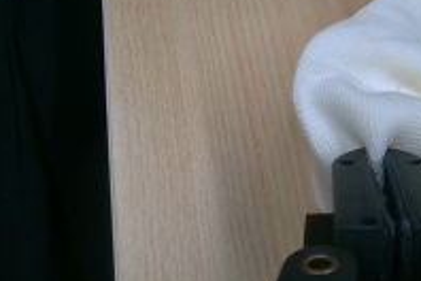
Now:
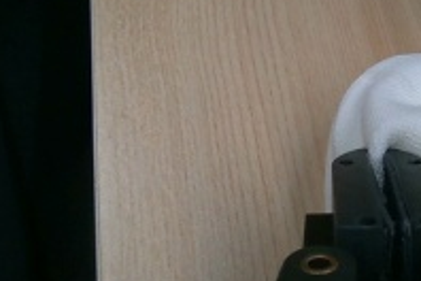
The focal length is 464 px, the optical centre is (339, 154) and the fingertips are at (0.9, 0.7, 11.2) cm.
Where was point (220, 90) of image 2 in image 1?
[214, 58]
